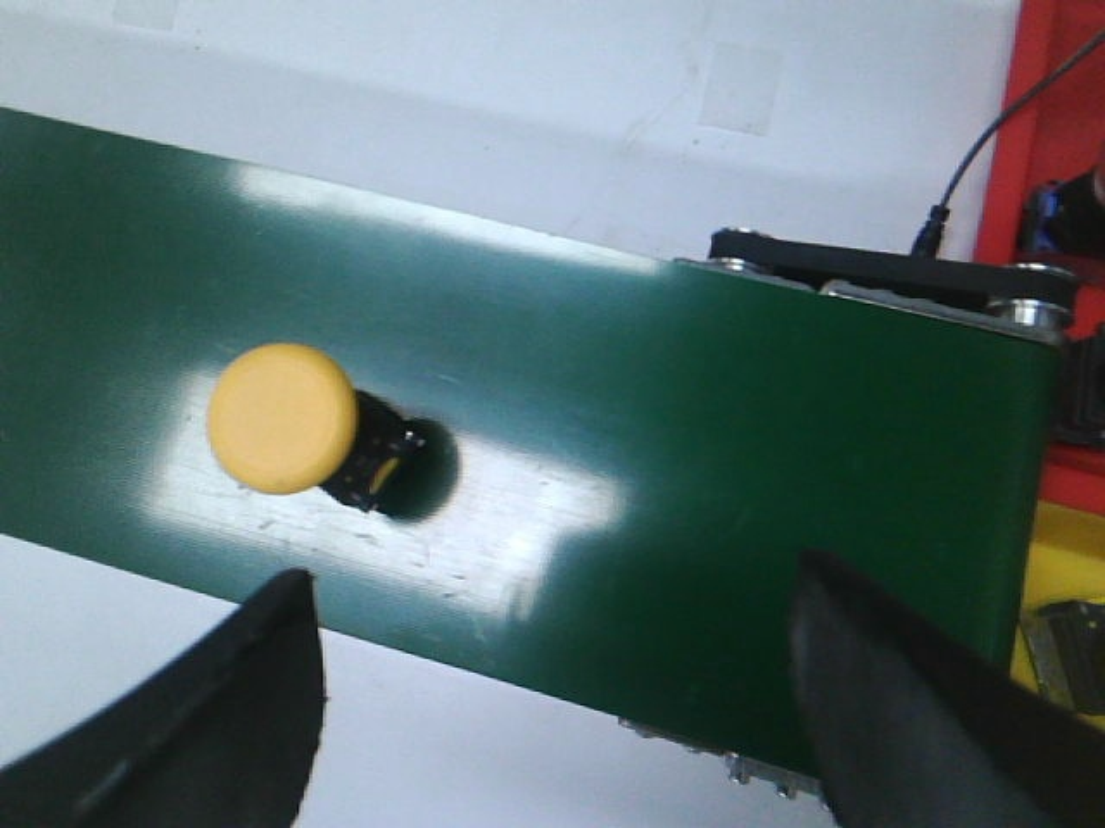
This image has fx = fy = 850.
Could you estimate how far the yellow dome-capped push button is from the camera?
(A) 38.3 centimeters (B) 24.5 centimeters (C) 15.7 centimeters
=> C
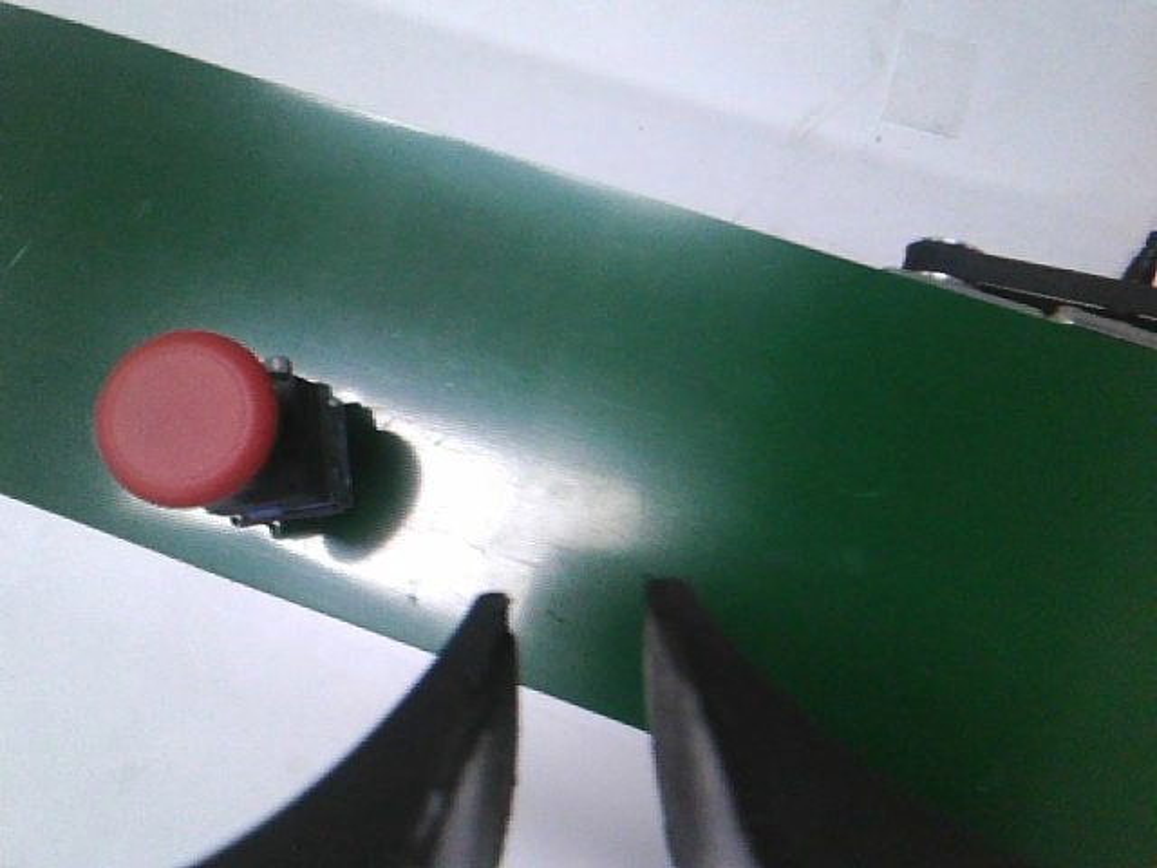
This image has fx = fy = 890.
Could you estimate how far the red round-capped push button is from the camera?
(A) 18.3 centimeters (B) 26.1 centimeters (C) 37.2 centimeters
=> A
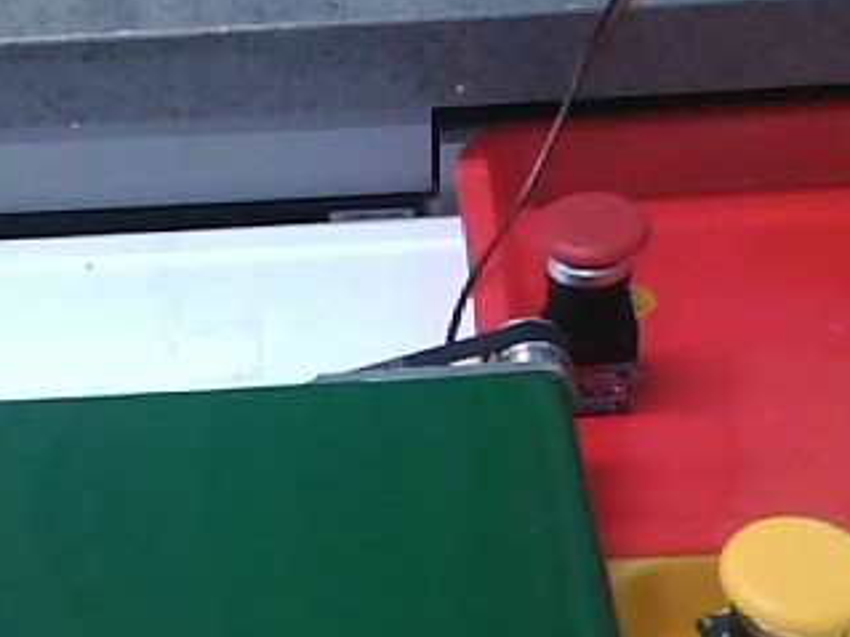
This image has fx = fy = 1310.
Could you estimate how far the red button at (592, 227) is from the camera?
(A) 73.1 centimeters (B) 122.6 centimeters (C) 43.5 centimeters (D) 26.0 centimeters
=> C
